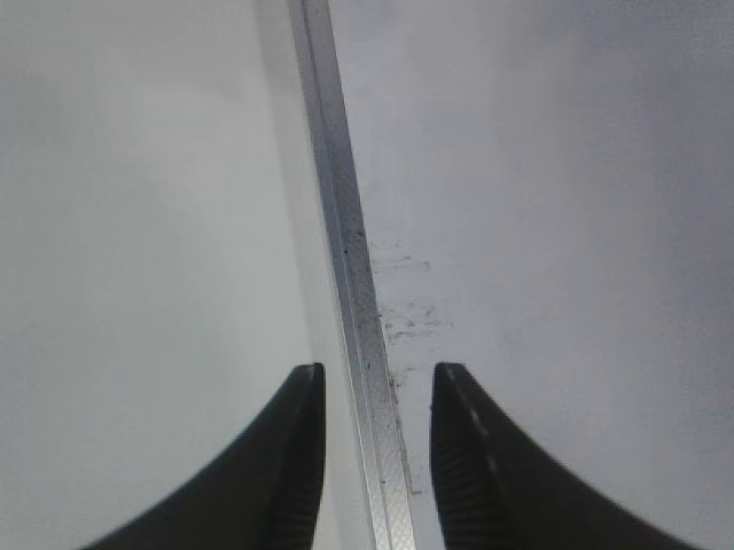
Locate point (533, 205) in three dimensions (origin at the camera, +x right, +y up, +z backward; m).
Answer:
(0.073, 0.022, -0.247)

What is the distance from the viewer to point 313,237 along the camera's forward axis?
24.8 cm

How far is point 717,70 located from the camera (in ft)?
0.826

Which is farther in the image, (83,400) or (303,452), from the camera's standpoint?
(83,400)

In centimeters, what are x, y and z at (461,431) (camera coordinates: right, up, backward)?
(1.5, -2.8, -9.0)

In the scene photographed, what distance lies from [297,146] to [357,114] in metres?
0.030

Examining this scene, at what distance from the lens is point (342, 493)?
0.821ft

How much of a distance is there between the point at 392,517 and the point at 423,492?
1.7cm

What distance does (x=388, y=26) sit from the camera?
0.244 m

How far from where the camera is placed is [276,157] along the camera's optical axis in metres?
0.247

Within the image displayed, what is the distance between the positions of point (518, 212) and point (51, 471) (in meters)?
0.230

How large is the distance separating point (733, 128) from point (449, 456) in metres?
0.232

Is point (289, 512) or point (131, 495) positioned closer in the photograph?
point (289, 512)

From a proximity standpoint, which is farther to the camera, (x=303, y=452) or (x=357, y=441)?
(x=357, y=441)

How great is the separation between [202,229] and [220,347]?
0.052 metres

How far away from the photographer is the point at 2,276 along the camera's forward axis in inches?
9.49

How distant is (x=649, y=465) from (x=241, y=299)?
0.194m

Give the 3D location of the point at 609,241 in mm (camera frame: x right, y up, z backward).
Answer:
(106, 7, -249)

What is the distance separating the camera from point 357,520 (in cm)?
25.1

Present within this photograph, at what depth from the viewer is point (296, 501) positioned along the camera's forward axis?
83mm

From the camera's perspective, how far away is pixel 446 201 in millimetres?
245
